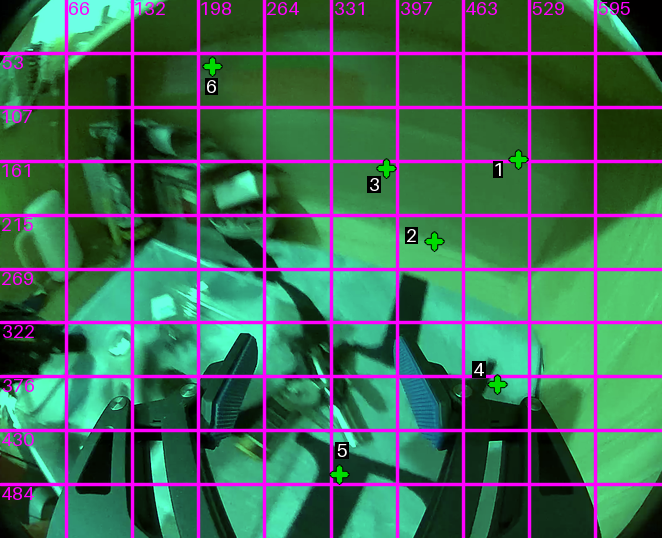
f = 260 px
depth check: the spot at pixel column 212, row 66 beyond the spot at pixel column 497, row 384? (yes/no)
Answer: yes
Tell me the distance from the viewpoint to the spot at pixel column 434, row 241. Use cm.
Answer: 37.3 centimetres
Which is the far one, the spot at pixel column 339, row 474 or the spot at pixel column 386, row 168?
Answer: the spot at pixel column 386, row 168
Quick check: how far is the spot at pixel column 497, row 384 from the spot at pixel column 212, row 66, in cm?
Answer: 61.8 centimetres
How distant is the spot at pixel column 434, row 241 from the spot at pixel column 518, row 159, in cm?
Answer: 18.2 centimetres
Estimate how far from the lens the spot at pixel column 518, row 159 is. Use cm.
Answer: 25.5 centimetres
